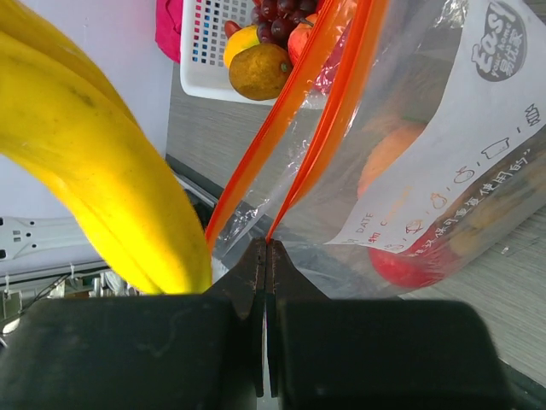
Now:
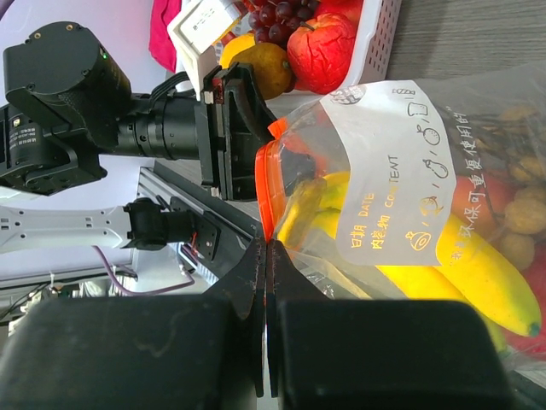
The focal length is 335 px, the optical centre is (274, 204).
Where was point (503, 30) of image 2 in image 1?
hidden
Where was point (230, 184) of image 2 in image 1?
moved
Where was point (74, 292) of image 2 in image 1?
[96, 280]
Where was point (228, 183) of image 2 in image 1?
moved
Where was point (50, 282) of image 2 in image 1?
[71, 273]
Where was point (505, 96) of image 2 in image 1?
hidden
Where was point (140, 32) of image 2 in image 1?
[146, 24]
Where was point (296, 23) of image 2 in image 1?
[299, 17]
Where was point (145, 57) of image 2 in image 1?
[152, 49]
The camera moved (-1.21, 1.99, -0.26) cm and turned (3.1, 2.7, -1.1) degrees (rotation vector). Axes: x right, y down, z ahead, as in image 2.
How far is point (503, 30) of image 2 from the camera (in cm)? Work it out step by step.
Match in image 1: hidden, so can't triangulate
Estimated depth ≈ 29.3 cm
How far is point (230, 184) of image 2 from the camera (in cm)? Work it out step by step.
Match in image 1: it moved, so can't triangulate
Estimated depth ≈ 27.8 cm
